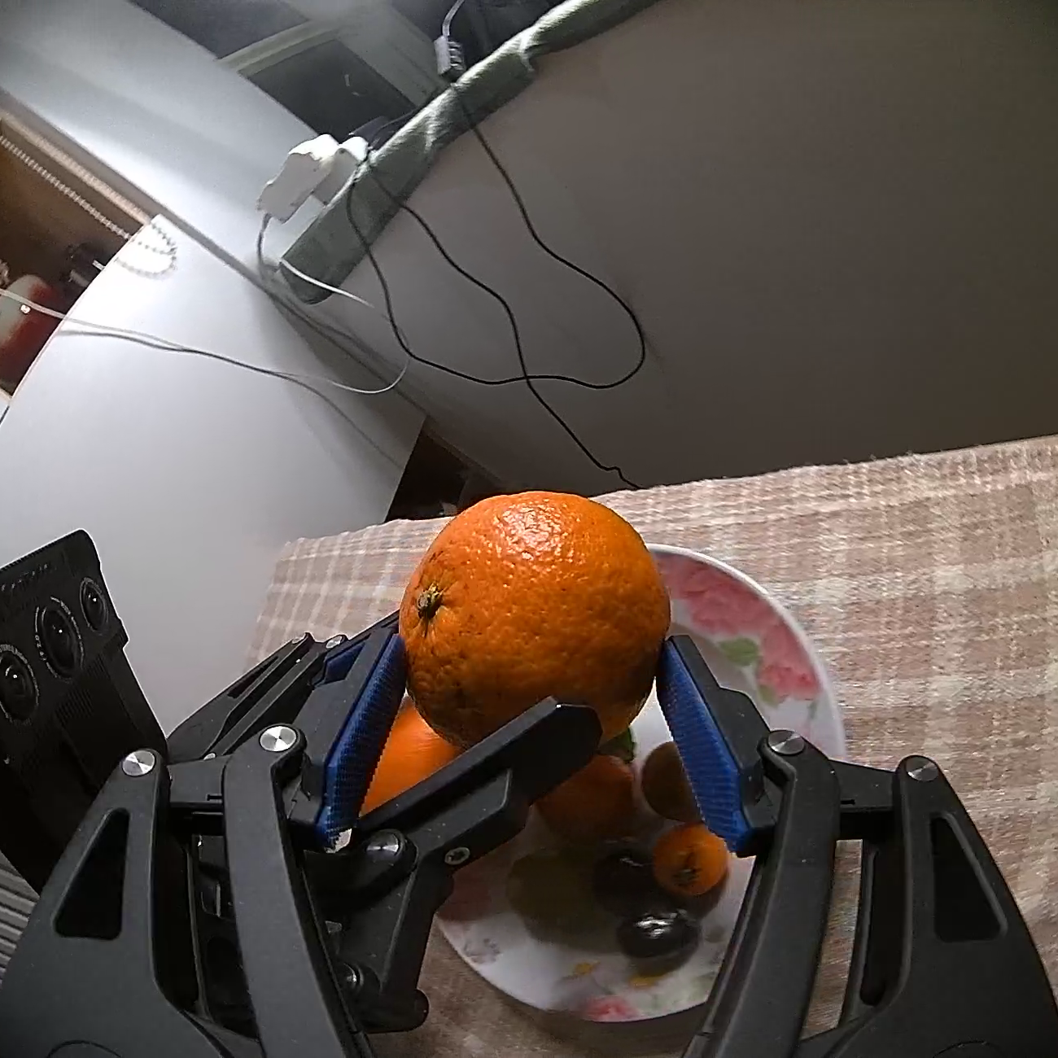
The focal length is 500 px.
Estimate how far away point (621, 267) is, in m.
0.41
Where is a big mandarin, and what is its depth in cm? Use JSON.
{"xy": [538, 596], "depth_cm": 10.0}
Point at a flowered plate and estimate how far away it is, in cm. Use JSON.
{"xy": [755, 648], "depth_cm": 13.9}
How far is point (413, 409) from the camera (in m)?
0.72
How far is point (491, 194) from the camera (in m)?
0.36
